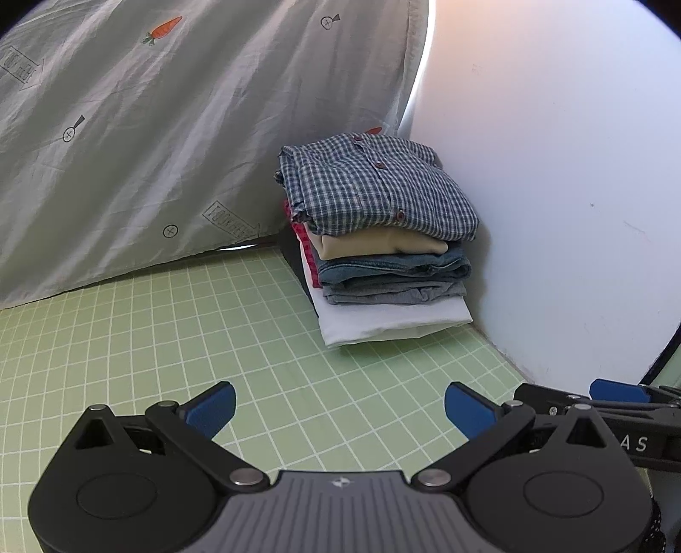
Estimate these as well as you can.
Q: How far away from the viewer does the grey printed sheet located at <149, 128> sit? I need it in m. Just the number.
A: 0.387
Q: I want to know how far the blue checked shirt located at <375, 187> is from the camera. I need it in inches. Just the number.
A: 14.8
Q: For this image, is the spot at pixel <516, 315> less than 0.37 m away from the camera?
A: no
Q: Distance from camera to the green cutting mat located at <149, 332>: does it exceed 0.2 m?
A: yes
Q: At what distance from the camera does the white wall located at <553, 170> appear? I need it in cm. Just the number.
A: 34.2
